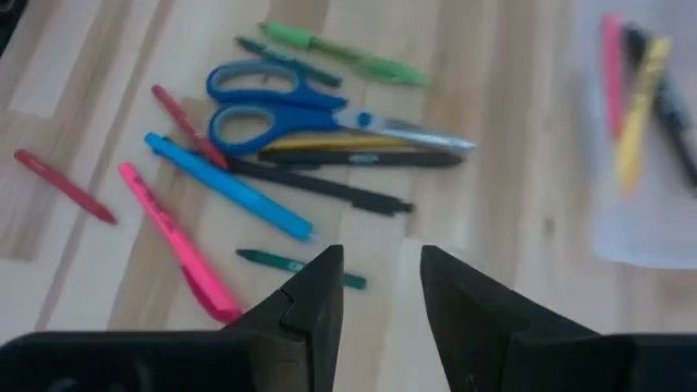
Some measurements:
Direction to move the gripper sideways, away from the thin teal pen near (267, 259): right.
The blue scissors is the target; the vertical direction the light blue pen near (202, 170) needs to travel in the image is up.
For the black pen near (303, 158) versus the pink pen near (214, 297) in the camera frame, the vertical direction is up.
